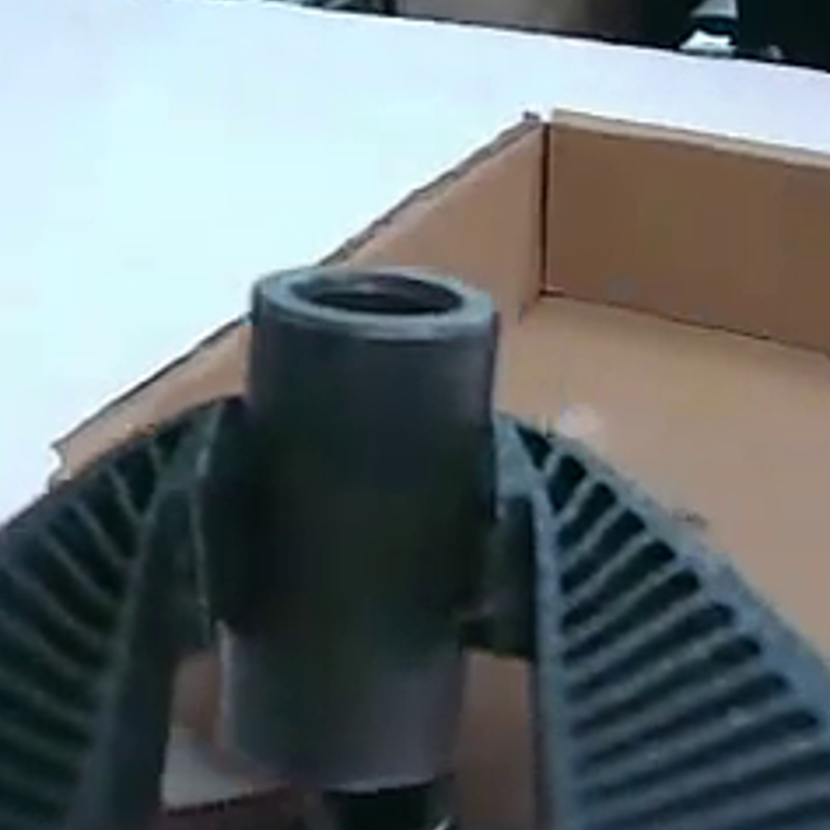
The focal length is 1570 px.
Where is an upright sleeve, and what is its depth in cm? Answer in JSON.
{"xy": [362, 551], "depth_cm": 12.0}
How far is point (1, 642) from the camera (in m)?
0.10
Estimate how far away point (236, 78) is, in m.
0.48
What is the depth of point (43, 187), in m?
0.42
